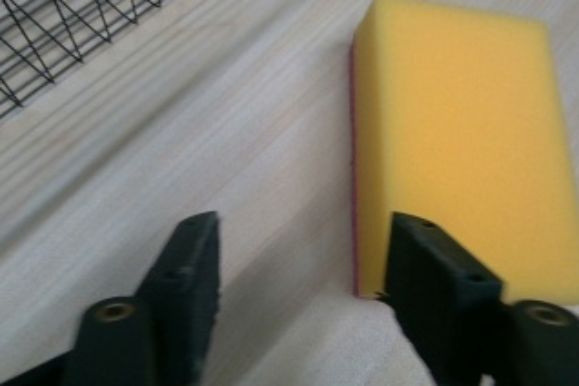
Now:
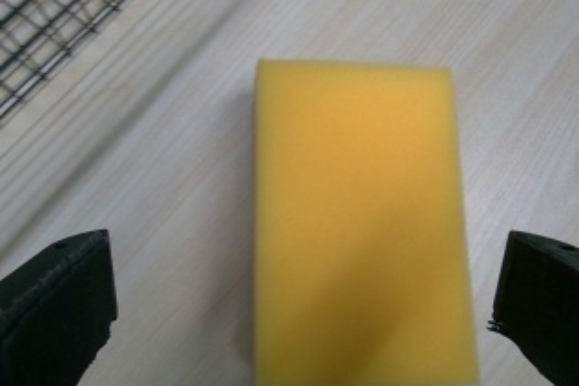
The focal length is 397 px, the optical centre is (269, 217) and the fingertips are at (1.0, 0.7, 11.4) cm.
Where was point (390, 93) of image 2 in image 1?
[495, 35]
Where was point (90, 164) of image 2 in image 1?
[194, 87]
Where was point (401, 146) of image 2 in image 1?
[508, 80]
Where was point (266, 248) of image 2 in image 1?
[391, 168]
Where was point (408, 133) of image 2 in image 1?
[514, 70]
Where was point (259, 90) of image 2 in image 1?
[376, 21]
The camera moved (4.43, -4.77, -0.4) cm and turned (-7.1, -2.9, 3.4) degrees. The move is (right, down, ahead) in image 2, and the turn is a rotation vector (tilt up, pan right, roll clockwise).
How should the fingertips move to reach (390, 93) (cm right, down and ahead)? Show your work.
Same point in image 1: (495, 35)
Lens distortion: small
With the camera's turn undone = (495, 35) rotated by (7.1, 2.9, -3.4) degrees = (526, -51)
Shift in y = -51 - 93 = -144 px
Pixels from centre = -51 - 217 = -268 px
Depth = (focal length * move down - pixels from centre * move ahead) / shift = (397 * (-4.77) - (-268) * (-0.4)) / (-144) = (-1893.69 - 107.2) / (-144) = -2000.89 / (-144) = 13.9 cm
Right of the camera = (x - centre x) * depth / focal length = (390 - 269) * 13.9 / 397 = 4.2 cm
Down from the camera = (y - centre y) * depth / focal length = (93 - 217) * 13.9 / 397 = -4.3 cm
From the fingertips = (right, down, depth) - fingertips = (4.2, -4.3, 13.9) - (1.0, 0.7, 11.4) = (3.2, -5.0, 2.5) cm
Is that point where the fingertips would close? no
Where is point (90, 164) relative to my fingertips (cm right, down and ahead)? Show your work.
Same point in image 1: (194, 87)
Lens distortion: small
With the camera's turn undone = (194, 87) rotated by (7.1, 2.9, -3.4) degrees = (202, 36)
Shift in y = 36 - 164 = -128 px
Pixels from centre = 36 - 217 = -181 px
Depth = (focal length * move down - pixels from centre * move ahead) / shift = (397 * (-4.77) - (-181) * (-0.4)) / (-128) = (-1893.69 - 72.4) / (-128) = -1966.09 / (-128) = 15.4 cm
Right of the camera = (x - centre x) * depth / focal length = (90 - 269) * 15.4 / 397 = -6.9 cm
Down from the camera = (y - centre y) * depth / focal length = (164 - 217) * 15.4 / 397 = -2.1 cm
From the fingertips = (right, down, depth) - fingertips = (-6.9, -2.1, 15.4) - (1.0, 0.7, 11.4) = (-7.9, -2.8, 4.0) cm
Is that point where the fingertips would close? no
